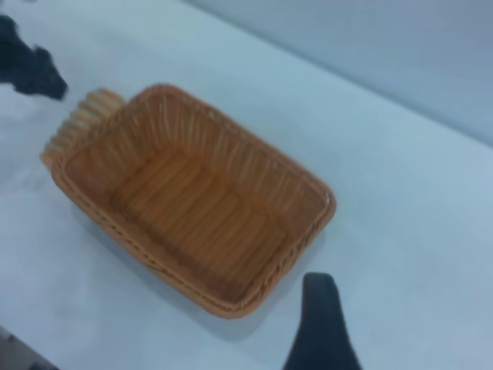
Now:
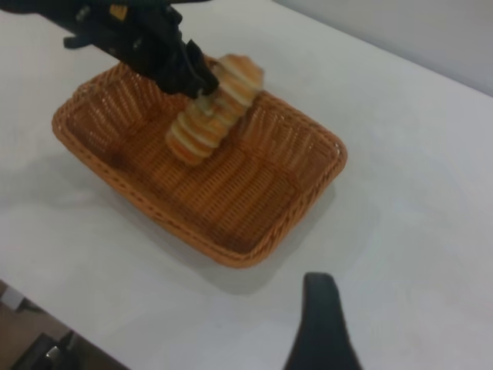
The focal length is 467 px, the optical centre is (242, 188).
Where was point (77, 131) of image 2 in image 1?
[76, 176]
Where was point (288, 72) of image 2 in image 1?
[282, 116]
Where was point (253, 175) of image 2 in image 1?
[246, 218]
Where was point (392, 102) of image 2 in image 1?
[382, 147]
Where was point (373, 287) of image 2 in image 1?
[361, 332]
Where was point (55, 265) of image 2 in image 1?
[50, 308]
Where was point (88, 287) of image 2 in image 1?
[82, 330]
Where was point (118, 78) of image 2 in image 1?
[117, 124]
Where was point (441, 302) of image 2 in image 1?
[428, 348]
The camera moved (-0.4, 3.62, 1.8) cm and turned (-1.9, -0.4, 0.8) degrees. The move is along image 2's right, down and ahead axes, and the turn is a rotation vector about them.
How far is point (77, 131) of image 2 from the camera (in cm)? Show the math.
Match in image 1: (76, 176)
Lens distortion: small
Without the rotation = (76, 176) rotated by (1.9, 0.4, -0.8) degrees = (79, 163)
Disparity in y = 163 - 131 = 32 px
Pixels from centre = 163 - 188 = -25 px
Depth = (focal length × move down - pixels from centre × move ahead) / disparity = (467 × 3.62 - (-25) × 1.8) / 32 = (1690.54 - (-45)) / 32 = 1735.54 / 32 = 54.2 cm
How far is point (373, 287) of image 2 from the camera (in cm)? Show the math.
Match in image 1: (361, 332)
Lens distortion: small
Without the rotation = (361, 332) rotated by (1.9, 0.4, -0.8) degrees = (365, 314)
Disparity in y = 314 - 287 = 27 px
Pixels from centre = 314 - 188 = 126 px
Depth = (focal length × move down - pixels from centre × move ahead) / disparity = (467 × 3.62 - 126 × 1.8) / 27 = (1690.54 - 226.8) / 27 = 1463.74 / 27 = 54.2 cm
